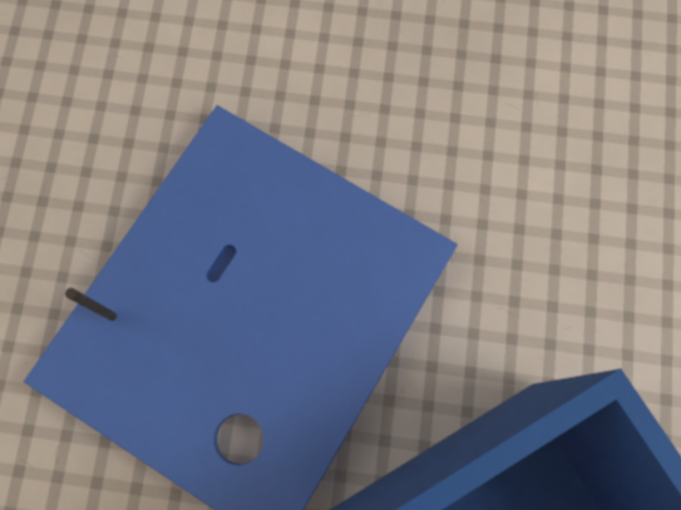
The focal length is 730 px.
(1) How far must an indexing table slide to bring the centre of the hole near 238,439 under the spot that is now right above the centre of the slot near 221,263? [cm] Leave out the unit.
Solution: 8
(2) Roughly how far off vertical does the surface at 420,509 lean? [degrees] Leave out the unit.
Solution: 90
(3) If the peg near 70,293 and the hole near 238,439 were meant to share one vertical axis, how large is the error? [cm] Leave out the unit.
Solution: 8
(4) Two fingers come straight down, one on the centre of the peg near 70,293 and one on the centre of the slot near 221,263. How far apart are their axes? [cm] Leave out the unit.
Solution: 5
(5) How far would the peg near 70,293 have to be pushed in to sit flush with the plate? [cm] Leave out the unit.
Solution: 6
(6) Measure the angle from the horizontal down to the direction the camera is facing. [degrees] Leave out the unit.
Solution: 77
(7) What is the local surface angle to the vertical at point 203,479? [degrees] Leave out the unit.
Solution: 90
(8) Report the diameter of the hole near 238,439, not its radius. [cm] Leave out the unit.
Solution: 2
